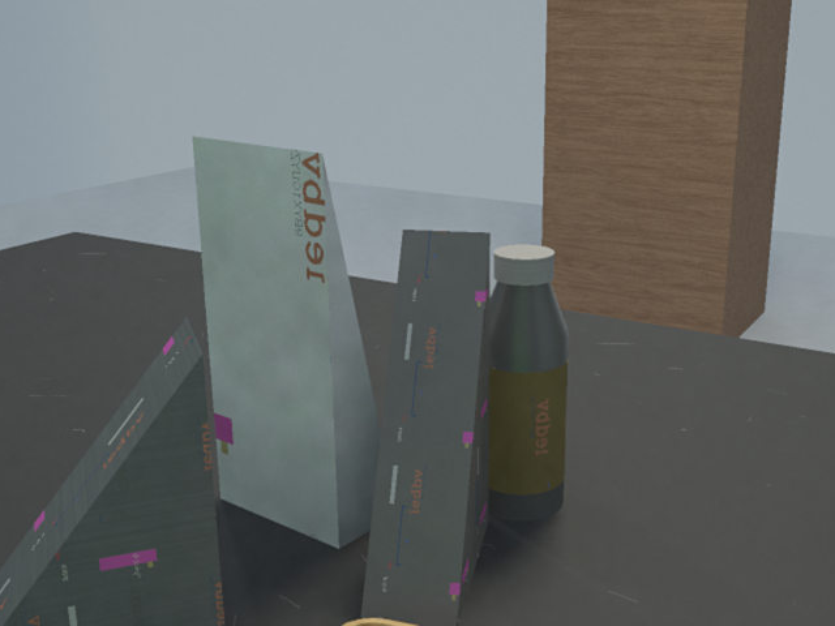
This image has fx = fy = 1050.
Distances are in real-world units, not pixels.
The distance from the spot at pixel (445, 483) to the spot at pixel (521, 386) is 7.4 cm.
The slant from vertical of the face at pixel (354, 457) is 0°.
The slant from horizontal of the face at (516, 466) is 90°.
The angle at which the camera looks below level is 17°.
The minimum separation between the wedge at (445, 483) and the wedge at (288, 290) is 0.5 cm.
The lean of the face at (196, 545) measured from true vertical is 0°.
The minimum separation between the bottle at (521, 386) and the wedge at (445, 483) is 0.5 cm.
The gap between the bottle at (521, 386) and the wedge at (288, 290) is 4.2 cm.
